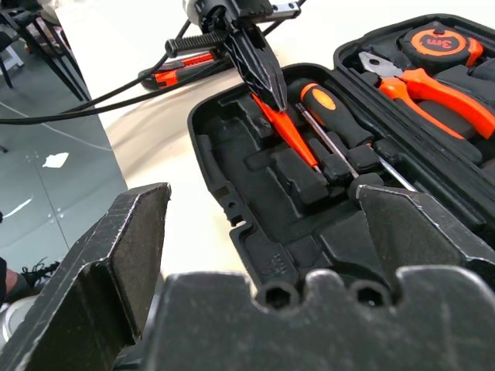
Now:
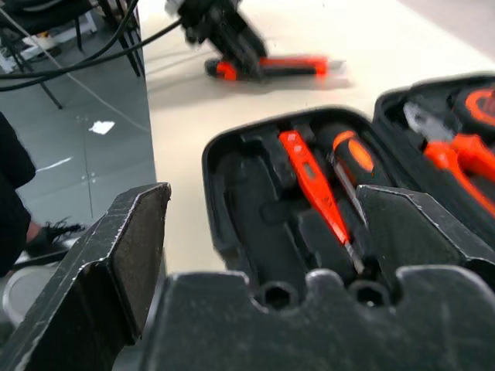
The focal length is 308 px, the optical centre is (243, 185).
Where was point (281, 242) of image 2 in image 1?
[267, 183]
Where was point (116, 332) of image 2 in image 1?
on the gripper
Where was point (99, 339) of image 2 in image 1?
on the gripper
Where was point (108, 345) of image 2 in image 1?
on the gripper
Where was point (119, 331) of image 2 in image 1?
on the gripper
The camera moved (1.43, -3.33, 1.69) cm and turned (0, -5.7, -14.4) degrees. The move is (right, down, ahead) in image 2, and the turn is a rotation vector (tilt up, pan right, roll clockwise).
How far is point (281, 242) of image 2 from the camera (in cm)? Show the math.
Match in image 1: (267, 183)
Lens distortion: small
Corrected for the turn = (267, 183) rotated by (0, 5.7, 14.4) degrees = (298, 193)
Parallax in y = 193 - 242 = -49 px
Pixels from centre = 193 - 185 = 8 px
Depth = (focal length × move down - pixels from centre × move ahead) / parallax = (308 × (-3.33) - 8 × 1.69) / (-49) = (-1025.64 - 13.52) / (-49) = -1039.16 / (-49) = 21.2 cm
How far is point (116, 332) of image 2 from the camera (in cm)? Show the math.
Match in image 1: it moves with the camera, so can't triangulate
Depth ≈ 6.3 cm
